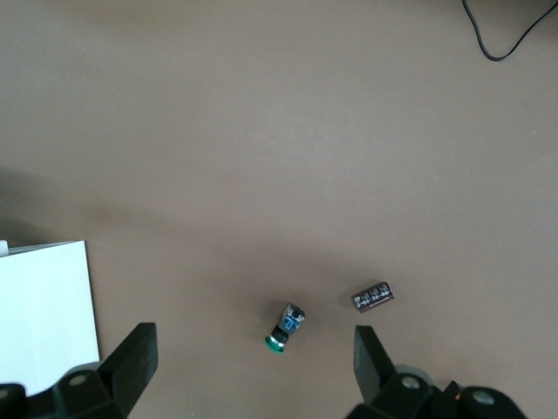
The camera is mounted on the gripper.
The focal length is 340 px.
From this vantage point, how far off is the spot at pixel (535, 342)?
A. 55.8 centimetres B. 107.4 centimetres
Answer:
A
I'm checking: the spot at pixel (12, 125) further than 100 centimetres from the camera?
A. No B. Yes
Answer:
A
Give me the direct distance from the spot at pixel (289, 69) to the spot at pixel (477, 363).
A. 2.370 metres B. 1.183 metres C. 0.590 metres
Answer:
C
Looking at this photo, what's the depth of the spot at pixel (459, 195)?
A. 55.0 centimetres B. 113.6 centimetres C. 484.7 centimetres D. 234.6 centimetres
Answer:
A
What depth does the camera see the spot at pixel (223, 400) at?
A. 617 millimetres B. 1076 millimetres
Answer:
A
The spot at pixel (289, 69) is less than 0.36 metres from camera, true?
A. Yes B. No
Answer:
B
